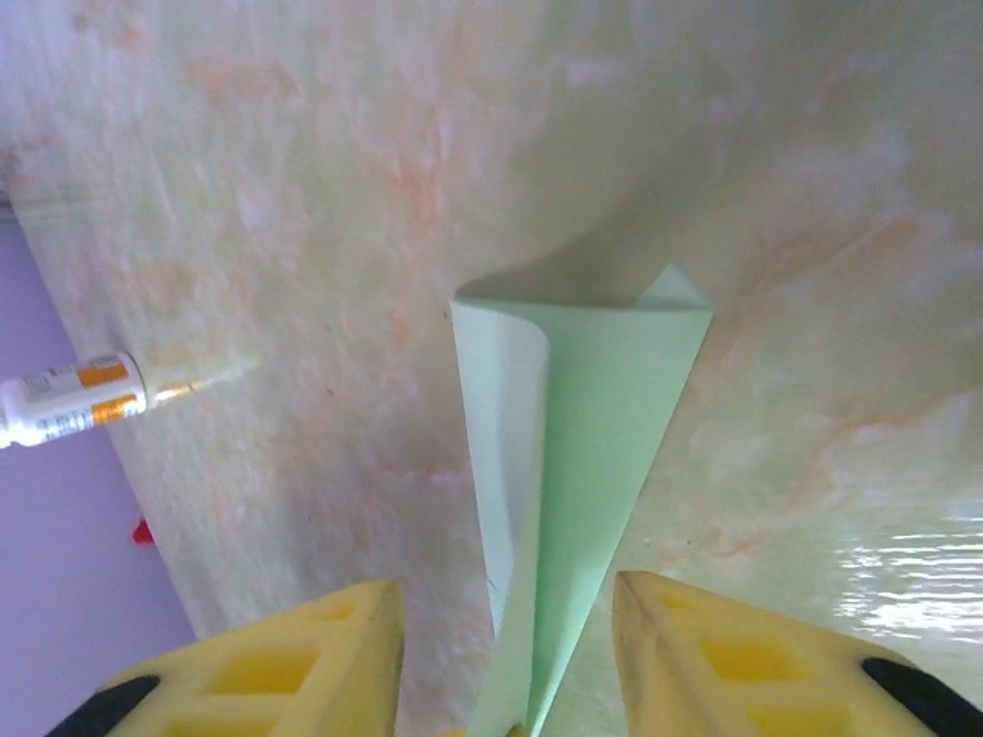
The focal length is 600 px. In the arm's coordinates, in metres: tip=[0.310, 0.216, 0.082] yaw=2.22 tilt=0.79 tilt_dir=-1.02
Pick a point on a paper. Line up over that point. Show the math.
Paper: pixel (572, 390)
Spot straight below the gripper: (719, 443)
Gap right in the picture ≈ -0.041 m
Gap up in the picture ≈ 0.002 m
Picture right, in the arm's axes = (cos(yaw), sin(yaw)) = (cos(2.22), sin(2.22)) = (-0.605, 0.797)
Picture up, in the arm's axes = (-sin(yaw), cos(yaw)) = (-0.797, -0.605)
Move = gap right × picture right + gap up × picture up = -0.041 × (-0.605, 0.797) + 0.002 × (-0.797, -0.605) = (0.023, -0.034) m
New position = tip + move = (0.310, 0.216) + (0.023, -0.034) = (0.333, 0.182) m
Length of the move = √(0.023² + (-0.034)²) = 0.041 m
Lined up to begin with (within 0.02 m)? 0.041 ≥ 0.02, so no
